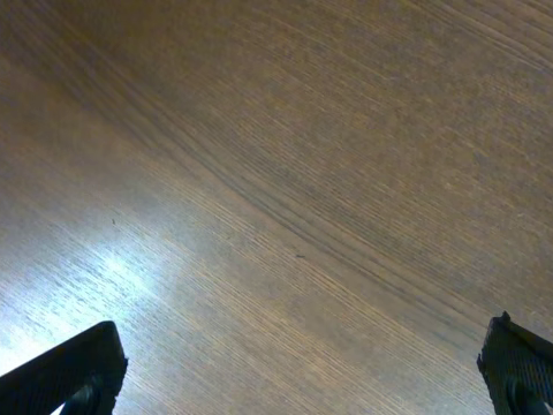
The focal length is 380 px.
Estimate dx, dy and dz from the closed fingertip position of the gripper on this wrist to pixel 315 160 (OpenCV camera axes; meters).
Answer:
(0.020, -0.066, 0.159)

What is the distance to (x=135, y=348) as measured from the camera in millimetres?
316

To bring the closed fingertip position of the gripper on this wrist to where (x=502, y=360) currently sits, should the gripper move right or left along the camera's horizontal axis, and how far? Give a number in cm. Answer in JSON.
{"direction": "right", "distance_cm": 4.6}

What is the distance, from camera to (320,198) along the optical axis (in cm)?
25.5

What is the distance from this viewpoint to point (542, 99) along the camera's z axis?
0.207 metres

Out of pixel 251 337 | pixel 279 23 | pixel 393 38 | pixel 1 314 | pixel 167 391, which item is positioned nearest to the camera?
pixel 393 38

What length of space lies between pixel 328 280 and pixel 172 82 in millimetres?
184

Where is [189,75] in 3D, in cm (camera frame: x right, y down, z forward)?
(-6.3, -9.6, 27.8)

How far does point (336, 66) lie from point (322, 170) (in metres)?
0.069

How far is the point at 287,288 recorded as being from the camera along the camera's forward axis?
0.268 meters

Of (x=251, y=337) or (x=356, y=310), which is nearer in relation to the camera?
(x=356, y=310)

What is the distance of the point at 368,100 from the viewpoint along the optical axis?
9.42 inches

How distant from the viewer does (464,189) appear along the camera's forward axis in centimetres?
22.5

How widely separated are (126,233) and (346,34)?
22.2cm

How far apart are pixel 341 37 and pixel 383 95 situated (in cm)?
4.7

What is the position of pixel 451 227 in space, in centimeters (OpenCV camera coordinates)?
(11.1, 1.3, 23.0)

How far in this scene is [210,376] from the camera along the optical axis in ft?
0.972

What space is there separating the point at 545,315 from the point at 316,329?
0.483 feet

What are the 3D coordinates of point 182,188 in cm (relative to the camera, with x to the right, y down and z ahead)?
(-7.0, -1.4, 28.8)

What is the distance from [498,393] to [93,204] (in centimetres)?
30.9

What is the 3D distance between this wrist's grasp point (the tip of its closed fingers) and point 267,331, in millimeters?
191

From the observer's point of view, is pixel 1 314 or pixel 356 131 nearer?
pixel 356 131

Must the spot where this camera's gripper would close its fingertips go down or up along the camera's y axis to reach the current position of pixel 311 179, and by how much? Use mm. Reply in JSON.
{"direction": "up", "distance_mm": 53}

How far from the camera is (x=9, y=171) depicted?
1.116 ft

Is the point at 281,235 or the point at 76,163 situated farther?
the point at 76,163

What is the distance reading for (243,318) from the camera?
28.2cm

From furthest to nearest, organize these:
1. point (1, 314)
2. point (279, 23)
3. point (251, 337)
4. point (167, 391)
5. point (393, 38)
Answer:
point (1, 314) > point (167, 391) > point (251, 337) > point (279, 23) > point (393, 38)
